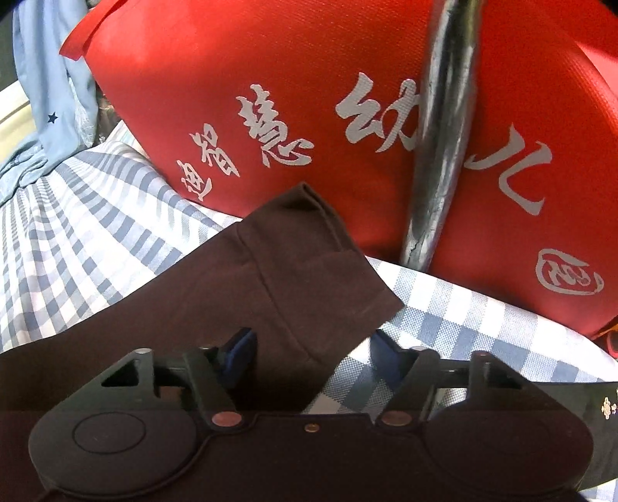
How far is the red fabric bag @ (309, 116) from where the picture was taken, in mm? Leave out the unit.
127
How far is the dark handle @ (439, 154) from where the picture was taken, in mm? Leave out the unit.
107
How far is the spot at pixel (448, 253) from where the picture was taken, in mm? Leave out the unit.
160
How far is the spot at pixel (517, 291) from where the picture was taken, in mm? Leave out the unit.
144
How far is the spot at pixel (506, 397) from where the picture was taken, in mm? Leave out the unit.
55
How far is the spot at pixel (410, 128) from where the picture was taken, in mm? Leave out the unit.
111
